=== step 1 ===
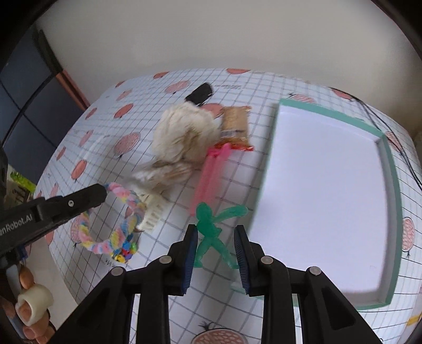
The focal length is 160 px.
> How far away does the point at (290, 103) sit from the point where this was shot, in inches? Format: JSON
{"value_in": 9.3}
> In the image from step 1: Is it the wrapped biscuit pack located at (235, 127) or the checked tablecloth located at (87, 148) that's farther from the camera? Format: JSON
{"value": "checked tablecloth"}
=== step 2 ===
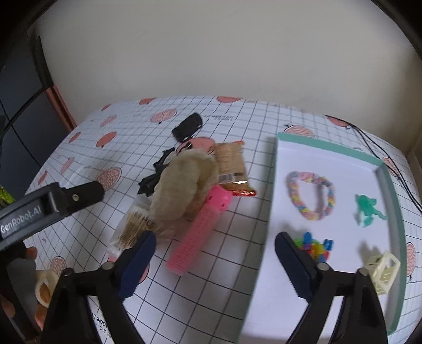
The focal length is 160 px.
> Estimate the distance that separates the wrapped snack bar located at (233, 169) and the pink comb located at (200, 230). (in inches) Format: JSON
{"value_in": 3.5}
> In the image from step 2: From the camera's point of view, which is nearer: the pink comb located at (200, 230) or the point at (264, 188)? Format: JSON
{"value": "pink comb located at (200, 230)"}
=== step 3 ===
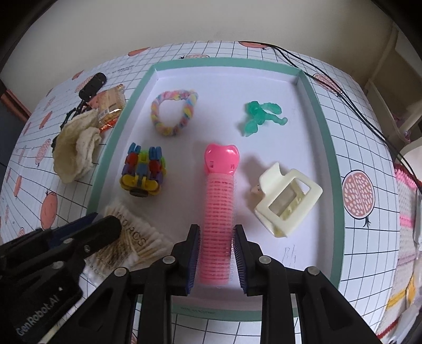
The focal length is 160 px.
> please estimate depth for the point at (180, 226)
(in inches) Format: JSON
{"value_in": 5.5}
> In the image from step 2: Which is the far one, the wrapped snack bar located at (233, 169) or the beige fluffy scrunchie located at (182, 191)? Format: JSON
{"value": "wrapped snack bar"}
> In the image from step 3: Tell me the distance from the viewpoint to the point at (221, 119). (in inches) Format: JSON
{"value_in": 6.8}
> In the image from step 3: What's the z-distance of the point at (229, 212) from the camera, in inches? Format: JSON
{"value_in": 4.5}
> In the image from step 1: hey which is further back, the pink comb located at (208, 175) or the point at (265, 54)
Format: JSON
{"value": "point at (265, 54)"}
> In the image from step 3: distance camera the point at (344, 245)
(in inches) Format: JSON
{"value_in": 3.7}
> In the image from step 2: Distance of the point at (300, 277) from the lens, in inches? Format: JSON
{"value_in": 2.6}
